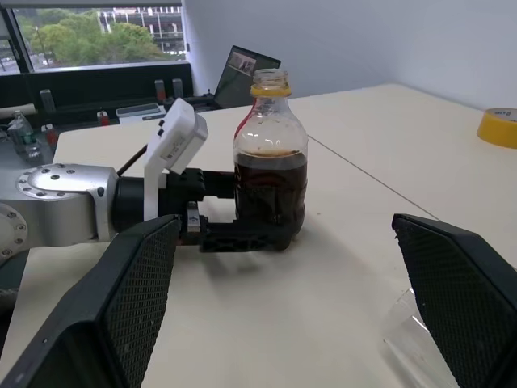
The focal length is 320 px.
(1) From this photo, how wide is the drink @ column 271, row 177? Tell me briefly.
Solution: Around 2.4in across.
